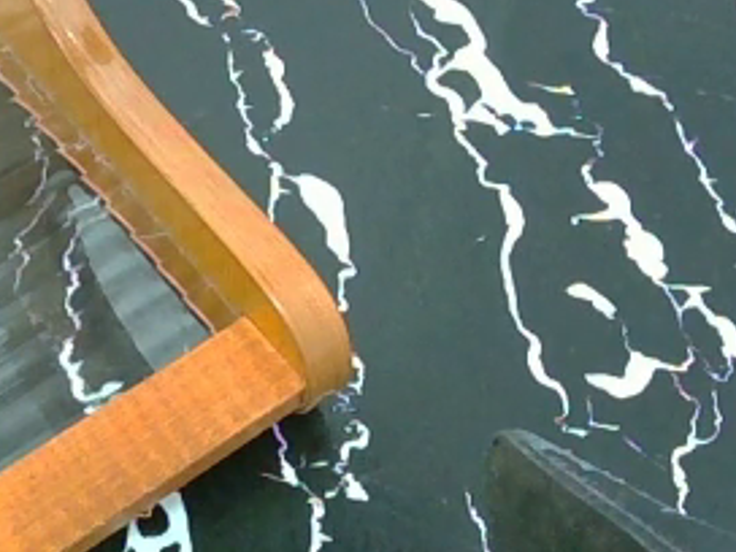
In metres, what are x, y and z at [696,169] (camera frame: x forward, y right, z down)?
(0.278, 0.079, -0.026)

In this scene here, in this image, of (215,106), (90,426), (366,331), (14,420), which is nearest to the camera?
(90,426)

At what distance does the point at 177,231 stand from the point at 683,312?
4.62 inches

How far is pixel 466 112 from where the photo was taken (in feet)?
0.92

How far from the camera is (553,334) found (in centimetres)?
24.7

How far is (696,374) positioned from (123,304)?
0.13 meters

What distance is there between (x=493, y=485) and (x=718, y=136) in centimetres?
16.7

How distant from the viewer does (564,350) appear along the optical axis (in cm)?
24.5

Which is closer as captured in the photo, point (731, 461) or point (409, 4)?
point (731, 461)

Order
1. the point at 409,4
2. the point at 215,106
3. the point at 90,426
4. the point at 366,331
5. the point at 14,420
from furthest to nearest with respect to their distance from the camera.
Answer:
the point at 409,4, the point at 215,106, the point at 366,331, the point at 14,420, the point at 90,426

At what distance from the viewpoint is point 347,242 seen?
0.25m

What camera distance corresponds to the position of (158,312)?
23.5 cm

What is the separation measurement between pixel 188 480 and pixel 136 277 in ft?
0.19

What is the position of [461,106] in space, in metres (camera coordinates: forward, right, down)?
(0.281, 0.022, -0.043)

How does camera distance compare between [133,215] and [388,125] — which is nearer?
[133,215]

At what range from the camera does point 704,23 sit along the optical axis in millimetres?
307

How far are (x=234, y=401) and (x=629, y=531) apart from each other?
108mm

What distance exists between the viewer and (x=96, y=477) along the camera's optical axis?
19.0 centimetres

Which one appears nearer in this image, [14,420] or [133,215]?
[14,420]

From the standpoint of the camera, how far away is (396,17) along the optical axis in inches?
11.62

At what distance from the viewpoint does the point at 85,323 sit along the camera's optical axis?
0.758 ft

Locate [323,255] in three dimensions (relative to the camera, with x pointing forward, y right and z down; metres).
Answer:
(0.251, -0.011, -0.005)

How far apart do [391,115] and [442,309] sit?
5.8 cm
